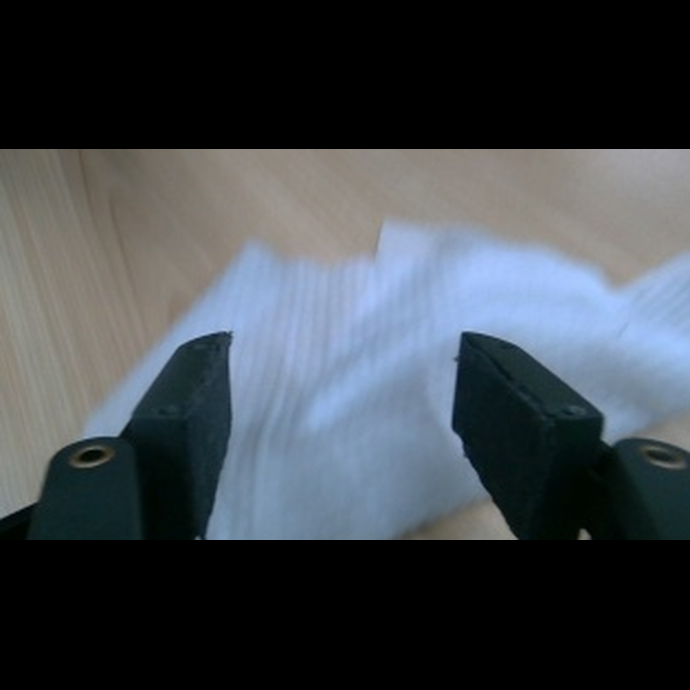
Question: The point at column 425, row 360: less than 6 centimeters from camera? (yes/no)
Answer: no

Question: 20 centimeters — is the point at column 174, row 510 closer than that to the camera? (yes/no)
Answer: yes

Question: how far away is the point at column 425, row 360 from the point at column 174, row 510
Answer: Close to 8.5 centimeters.

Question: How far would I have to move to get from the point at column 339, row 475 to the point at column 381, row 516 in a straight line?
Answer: They're about 1.4 centimeters apart.

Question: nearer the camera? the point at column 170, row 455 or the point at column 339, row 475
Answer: the point at column 170, row 455

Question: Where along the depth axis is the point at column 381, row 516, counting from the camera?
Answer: Close to 11.0 centimeters.

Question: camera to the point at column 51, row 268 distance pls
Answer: Roughly 14.8 centimeters from the viewpoint.

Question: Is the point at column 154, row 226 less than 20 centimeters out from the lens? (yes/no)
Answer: yes

